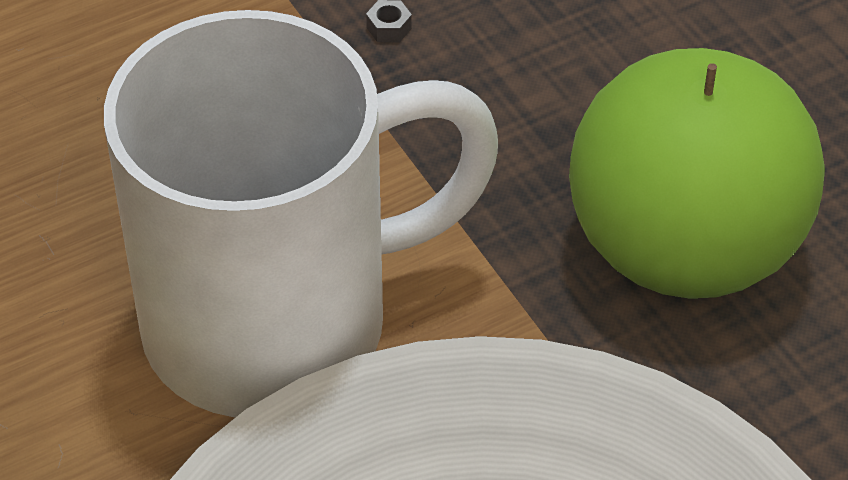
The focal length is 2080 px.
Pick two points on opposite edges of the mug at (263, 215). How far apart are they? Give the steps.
True size ≈ 11.3 cm
Endpoints: (185, 399), (339, 38)
Size in pixels = √((339 − 185)² + (399 − 38)²) = 392 px
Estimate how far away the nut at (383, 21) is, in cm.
69.3
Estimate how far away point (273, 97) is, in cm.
58.0
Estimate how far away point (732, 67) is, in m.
0.58
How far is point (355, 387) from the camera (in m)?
0.57
